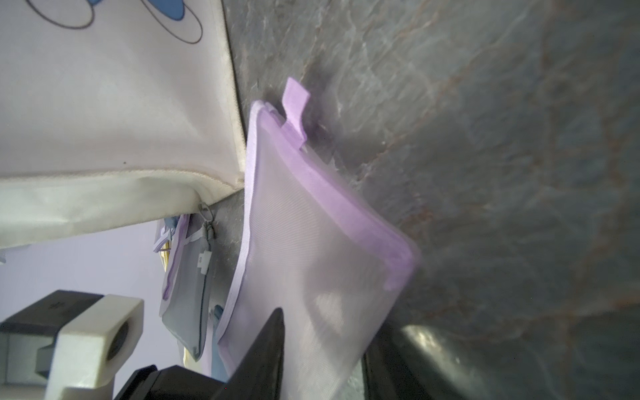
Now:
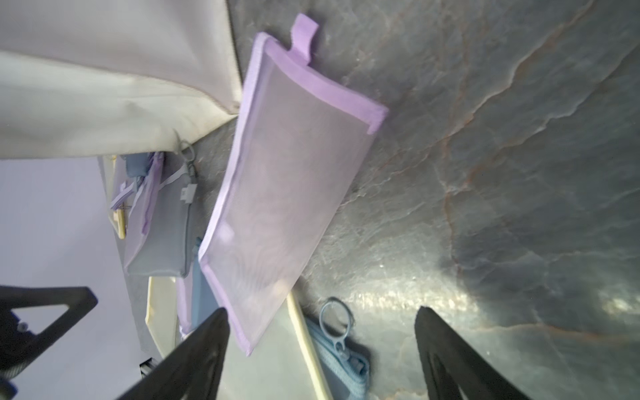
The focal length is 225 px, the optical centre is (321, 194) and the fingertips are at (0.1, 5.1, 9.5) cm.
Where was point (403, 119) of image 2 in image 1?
[468, 252]
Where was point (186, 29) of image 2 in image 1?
[184, 100]
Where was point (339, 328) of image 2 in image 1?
out of view
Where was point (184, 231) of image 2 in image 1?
[199, 305]
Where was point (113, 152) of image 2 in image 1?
[131, 221]
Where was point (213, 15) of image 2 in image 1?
[219, 76]
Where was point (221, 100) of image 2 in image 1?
[224, 176]
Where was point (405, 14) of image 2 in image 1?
[464, 79]
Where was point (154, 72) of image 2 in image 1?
[147, 160]
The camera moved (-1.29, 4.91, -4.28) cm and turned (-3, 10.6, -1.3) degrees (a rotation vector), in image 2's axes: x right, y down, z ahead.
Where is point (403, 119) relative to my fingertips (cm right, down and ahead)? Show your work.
Same point in image 1: (468, 252)
Lens distortion: small
With the camera's turn undone = (468, 252) rotated by (3, -10.6, 1.3) degrees = (412, 237)
Shift in y = 237 - 119 = 118 px
Pixels from centre = 237 - 194 = 43 px
Depth = (focal length × move down - pixels from centre × move ahead) / shift = (225 × 4.91 - 43 × (-4.28)) / 118 = (1104.75 - (-184.04)) / 118 = 1288.79 / 118 = 10.9 cm
Right of the camera ≈ 4.0 cm
Down from the camera ≈ -3.4 cm
From the fingertips = (right, down, depth) - fingertips = (4.0, -3.4, 10.9) - (0.1, 5.1, 9.5) = (3.9, -8.5, 1.4) cm
Would the fingertips close on that exact spot? no
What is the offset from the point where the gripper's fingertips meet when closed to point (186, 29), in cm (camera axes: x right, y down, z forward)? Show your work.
Same point in image 1: (184, 100)
Lens distortion: small
With the camera's turn undone = (184, 100) rotated by (3, -10.6, 1.3) degrees = (117, 66)
Shift in x = 117 - 186 = -69 px
Pixels from centre = 117 - 321 = -204 px
Depth = (focal length × move right - pixels from centre × move ahead) / shift = (225 × (-1.29) - (-204) × (-4.28)) / (-69) = (-290.25 - 873.12) / (-69) = -1163.37 / (-69) = 16.9 cm
Right of the camera ≈ -10.2 cm
Down from the camera ≈ -11.6 cm
From the fingertips = (right, down, depth) - fingertips = (-10.2, -11.6, 16.9) - (0.1, 5.1, 9.5) = (-10.3, -16.7, 7.4) cm
Would the fingertips close on that exact spot? no
